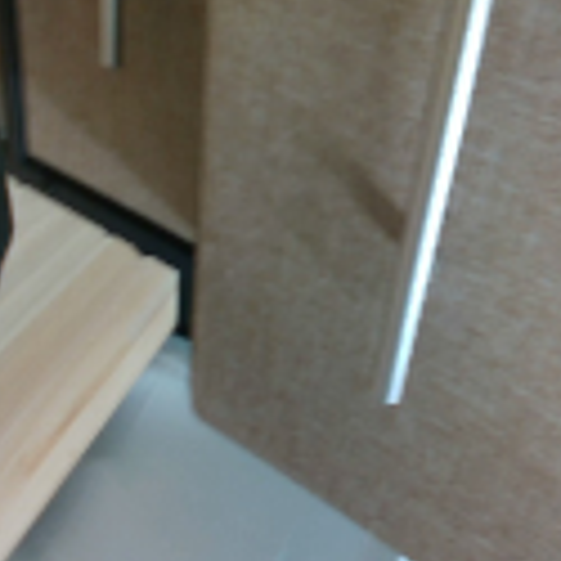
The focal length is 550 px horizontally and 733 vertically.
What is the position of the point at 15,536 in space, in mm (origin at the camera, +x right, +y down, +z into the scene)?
(-276, 200, 585)

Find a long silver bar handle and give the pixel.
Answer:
[433,204]

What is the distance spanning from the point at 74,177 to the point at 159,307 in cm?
35.0

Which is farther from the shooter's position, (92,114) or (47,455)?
(47,455)

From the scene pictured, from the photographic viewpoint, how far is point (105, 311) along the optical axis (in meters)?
0.65

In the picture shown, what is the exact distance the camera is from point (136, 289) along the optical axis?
0.71 metres

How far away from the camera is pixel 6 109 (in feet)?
1.46

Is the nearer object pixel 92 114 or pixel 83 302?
pixel 92 114

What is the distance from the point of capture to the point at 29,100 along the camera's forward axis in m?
0.43

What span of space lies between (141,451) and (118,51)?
0.43 metres

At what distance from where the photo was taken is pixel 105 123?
1.343ft

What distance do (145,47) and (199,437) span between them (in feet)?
1.46

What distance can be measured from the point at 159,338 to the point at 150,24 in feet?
1.55

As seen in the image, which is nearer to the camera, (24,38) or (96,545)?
(24,38)

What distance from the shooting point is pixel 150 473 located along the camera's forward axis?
2.241 ft

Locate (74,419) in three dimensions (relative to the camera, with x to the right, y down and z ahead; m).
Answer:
(-0.236, 0.119, 0.641)

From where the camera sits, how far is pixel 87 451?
0.69 meters

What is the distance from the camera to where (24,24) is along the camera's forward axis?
411 mm
